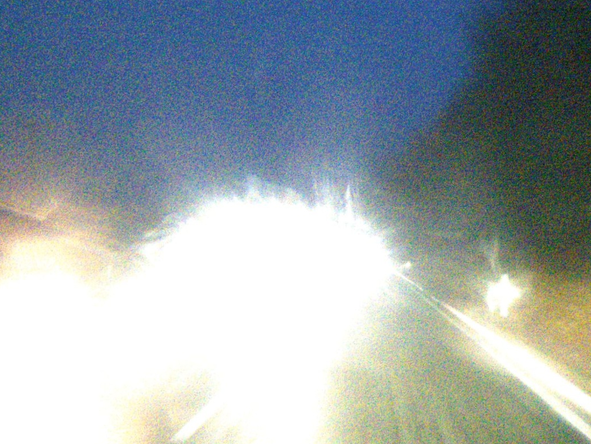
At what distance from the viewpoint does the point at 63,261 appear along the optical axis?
395 inches

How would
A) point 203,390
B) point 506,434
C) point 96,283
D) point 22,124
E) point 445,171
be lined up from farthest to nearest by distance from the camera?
point 445,171
point 22,124
point 203,390
point 96,283
point 506,434

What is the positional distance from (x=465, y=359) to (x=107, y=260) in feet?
18.5

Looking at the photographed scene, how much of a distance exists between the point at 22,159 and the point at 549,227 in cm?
1851

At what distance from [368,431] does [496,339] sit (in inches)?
356

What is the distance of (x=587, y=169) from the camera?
2920cm

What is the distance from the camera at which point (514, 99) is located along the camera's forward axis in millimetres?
31944

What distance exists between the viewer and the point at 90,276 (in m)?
9.68

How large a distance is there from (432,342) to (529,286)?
9.14m

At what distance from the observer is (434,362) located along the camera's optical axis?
42.6 feet

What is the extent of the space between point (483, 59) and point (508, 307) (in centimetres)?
888

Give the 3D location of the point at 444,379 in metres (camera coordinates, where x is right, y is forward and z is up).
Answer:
(1.86, 11.22, -1.87)

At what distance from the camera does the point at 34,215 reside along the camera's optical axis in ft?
103

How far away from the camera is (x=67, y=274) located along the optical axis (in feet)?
31.8

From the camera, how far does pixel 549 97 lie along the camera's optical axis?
93.2 feet

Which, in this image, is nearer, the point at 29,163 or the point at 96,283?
the point at 96,283

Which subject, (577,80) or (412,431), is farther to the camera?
(577,80)

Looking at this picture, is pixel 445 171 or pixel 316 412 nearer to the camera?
pixel 316 412

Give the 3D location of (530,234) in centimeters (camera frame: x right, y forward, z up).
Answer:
(963, 3674, -49)

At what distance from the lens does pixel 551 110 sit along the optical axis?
97.0 ft

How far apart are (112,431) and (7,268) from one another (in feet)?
8.54

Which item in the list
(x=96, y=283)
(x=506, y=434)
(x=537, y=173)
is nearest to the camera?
(x=506, y=434)

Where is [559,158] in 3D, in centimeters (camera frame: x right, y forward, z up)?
(947, 3216, 218)
